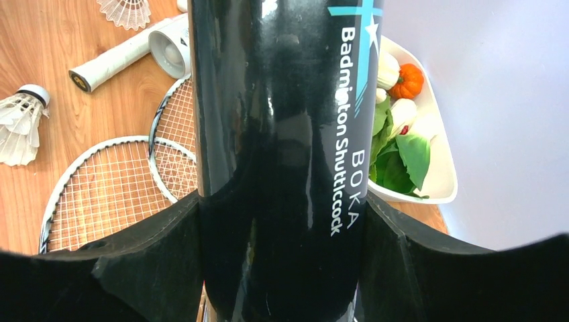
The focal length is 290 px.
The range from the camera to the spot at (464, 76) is 23 inches.
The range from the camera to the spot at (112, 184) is 13 inches.
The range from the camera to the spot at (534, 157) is 20 inches.
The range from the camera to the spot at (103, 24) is 15 inches.
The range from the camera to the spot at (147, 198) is 13 inches.
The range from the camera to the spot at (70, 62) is 14 inches.
